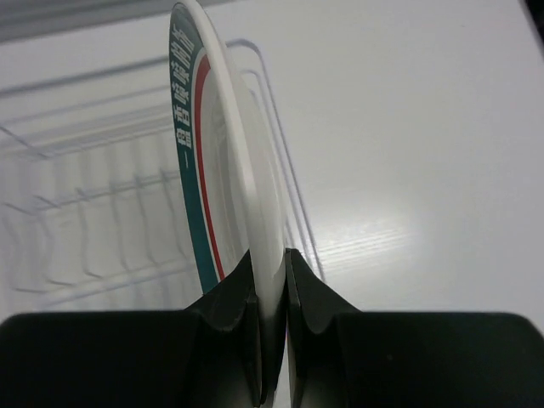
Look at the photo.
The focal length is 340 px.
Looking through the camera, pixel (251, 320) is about 83 mm away.
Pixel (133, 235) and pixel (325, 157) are 248 mm apart.
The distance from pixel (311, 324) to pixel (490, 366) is 41 mm.
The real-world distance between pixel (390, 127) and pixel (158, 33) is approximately 330 mm.
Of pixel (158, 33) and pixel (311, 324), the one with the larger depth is pixel (158, 33).
